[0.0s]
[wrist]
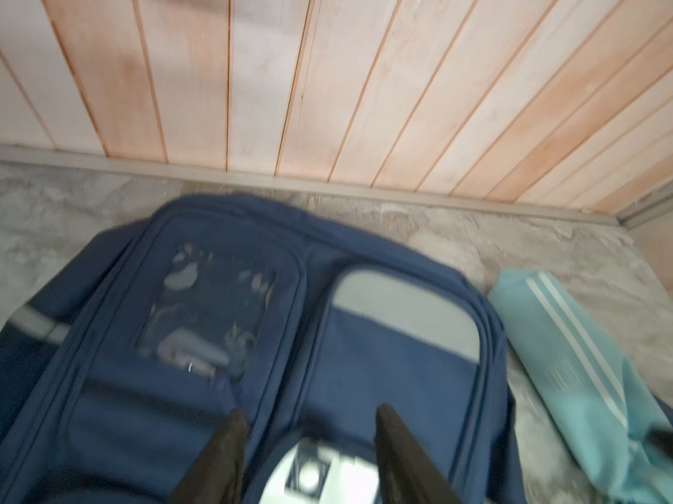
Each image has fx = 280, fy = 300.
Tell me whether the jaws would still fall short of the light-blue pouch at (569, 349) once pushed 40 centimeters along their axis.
No.
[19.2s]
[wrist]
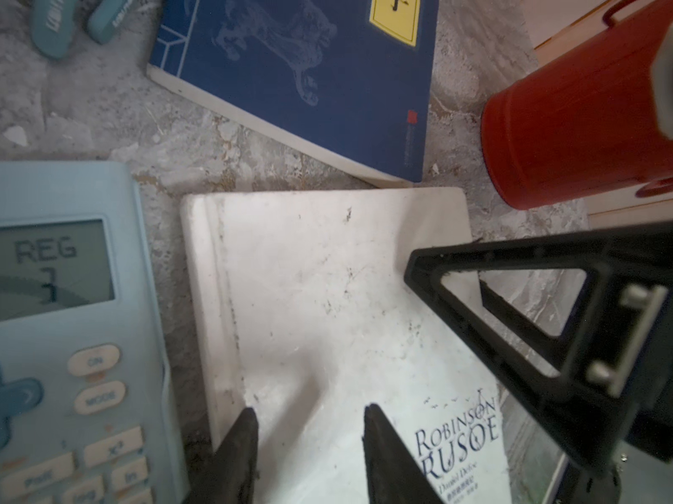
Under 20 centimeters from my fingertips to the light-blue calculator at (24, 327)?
Yes.
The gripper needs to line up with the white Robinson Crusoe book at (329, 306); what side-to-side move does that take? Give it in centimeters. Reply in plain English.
Around 1 centimeter to the right.
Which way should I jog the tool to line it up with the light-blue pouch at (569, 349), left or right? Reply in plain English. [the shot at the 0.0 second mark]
Looks like right.
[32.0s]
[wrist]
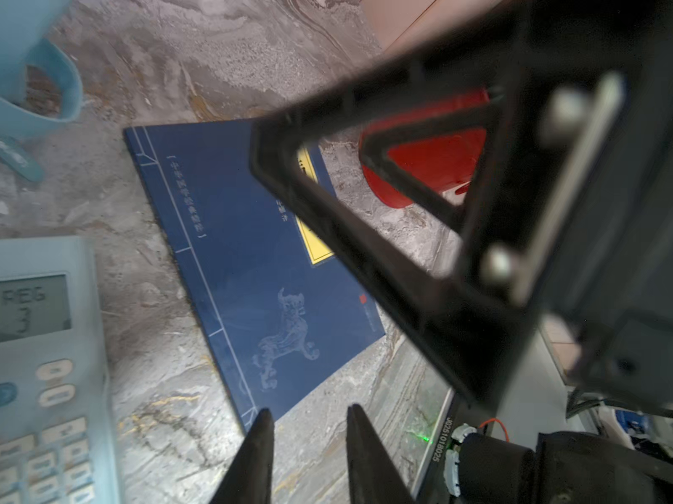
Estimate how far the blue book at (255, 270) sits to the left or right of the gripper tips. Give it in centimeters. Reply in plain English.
For the blue book at (255, 270): 3 centimeters to the left.
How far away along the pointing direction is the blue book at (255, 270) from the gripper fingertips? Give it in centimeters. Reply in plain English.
The blue book at (255, 270) is 10 centimeters ahead.
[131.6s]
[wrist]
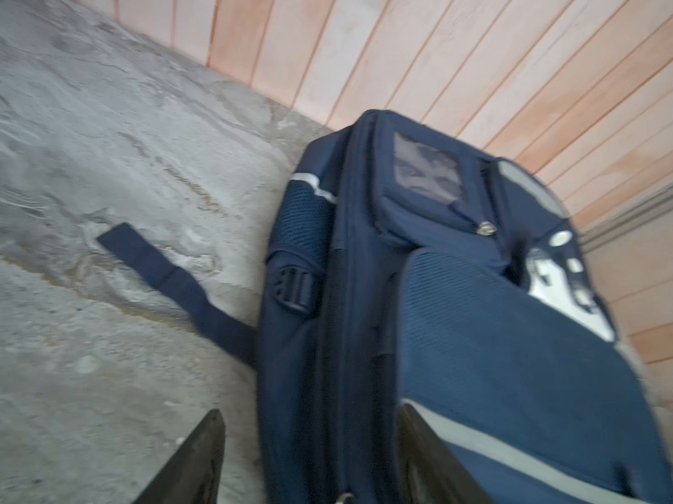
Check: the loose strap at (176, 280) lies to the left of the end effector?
Yes.
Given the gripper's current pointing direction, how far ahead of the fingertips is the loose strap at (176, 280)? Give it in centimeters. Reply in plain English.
It's 12 centimeters.
